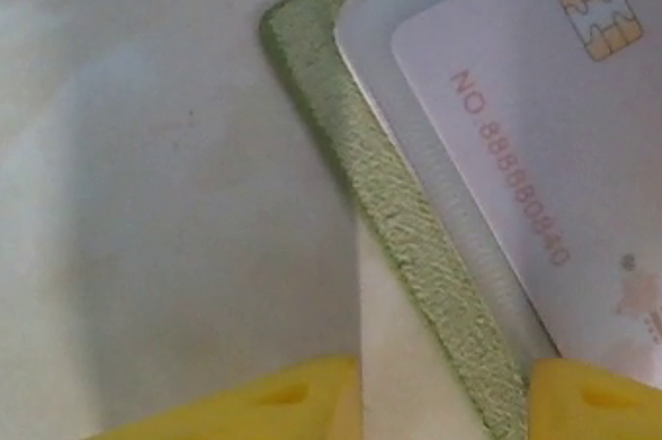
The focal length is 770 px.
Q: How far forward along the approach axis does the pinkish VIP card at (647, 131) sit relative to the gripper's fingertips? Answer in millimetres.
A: 20 mm
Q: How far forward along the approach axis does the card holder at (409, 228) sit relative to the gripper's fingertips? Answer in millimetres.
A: 11 mm
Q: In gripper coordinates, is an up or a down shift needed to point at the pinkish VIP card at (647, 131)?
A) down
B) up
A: B)
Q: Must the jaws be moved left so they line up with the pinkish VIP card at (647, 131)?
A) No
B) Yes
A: A)
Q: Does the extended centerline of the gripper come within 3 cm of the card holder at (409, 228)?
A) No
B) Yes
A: B)
